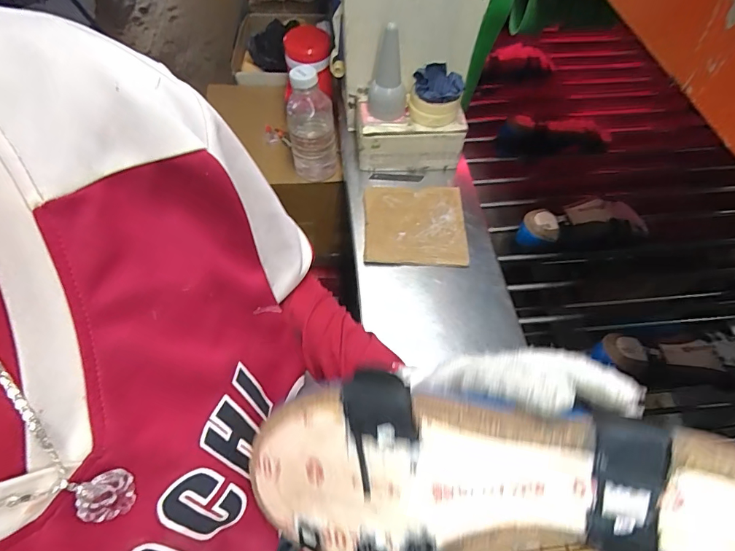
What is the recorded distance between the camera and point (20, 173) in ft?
0.518

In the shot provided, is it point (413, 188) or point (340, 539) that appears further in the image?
point (413, 188)

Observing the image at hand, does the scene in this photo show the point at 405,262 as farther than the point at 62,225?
Yes

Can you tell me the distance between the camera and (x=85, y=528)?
0.169 metres

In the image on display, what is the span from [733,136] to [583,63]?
92.1cm

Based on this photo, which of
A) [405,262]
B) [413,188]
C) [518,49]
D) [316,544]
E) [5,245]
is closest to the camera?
[5,245]

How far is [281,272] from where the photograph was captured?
35.9 cm

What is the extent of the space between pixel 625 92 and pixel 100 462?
1.265 meters

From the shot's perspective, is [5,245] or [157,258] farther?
[157,258]

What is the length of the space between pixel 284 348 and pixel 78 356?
16.2 cm

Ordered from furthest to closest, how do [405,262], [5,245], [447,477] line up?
1. [405,262]
2. [447,477]
3. [5,245]

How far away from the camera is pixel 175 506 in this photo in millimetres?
205

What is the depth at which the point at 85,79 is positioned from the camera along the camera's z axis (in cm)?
17.8

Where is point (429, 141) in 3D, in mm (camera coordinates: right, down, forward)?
(112, -244, 761)

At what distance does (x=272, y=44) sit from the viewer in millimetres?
1057

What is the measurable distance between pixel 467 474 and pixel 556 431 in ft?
0.137

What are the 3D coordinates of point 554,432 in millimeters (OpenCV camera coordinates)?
(79, 67, 178)

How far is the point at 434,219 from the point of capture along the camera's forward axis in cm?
73.8

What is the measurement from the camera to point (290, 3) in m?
1.151

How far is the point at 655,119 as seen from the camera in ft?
3.434

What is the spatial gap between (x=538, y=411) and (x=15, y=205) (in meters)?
0.221

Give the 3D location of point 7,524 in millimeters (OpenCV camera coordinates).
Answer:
(-124, 86, 145)

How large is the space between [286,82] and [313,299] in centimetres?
86.8
